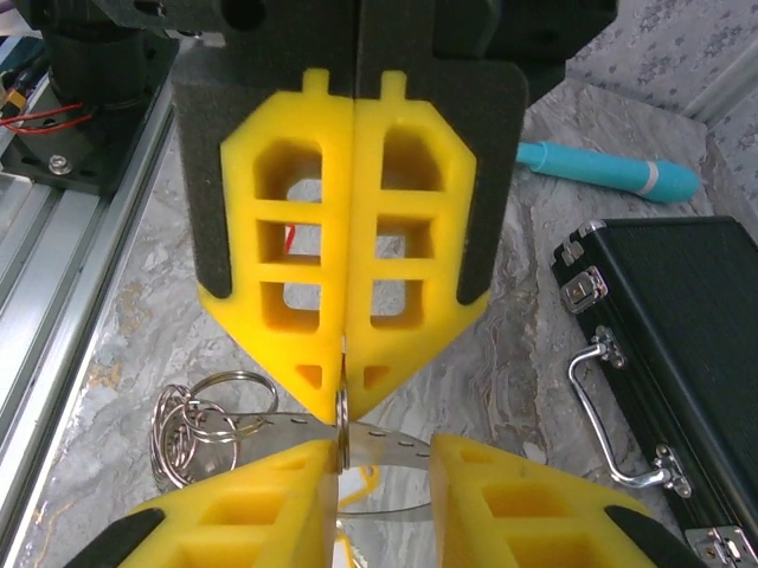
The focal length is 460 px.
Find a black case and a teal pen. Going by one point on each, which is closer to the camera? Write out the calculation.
Black case: at (699, 333), depth ≈ 34.8 cm
Teal pen: at (604, 169), depth ≈ 49.4 cm
Depths: 34.8 < 49.4
Closer: black case
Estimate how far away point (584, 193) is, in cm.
50.8
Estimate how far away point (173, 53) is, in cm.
40.2
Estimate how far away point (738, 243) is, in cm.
43.1
